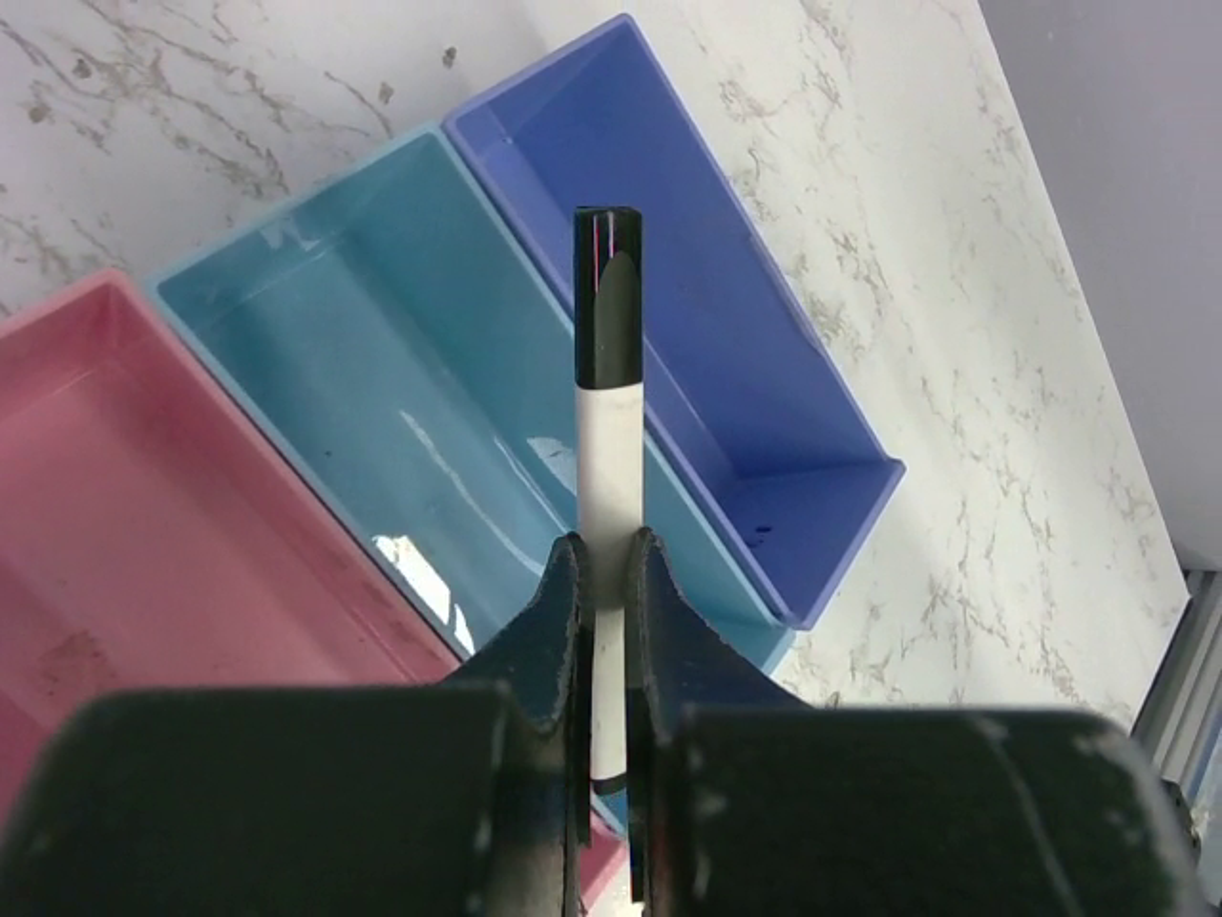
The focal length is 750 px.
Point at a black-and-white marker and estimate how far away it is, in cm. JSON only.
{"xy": [608, 230], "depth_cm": 12.4}
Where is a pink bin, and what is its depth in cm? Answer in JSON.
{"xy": [172, 558], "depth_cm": 19.3}
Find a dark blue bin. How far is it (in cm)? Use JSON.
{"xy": [760, 428], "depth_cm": 28.1}
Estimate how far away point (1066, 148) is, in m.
0.53
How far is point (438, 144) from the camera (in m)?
0.17
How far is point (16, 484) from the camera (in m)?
0.18
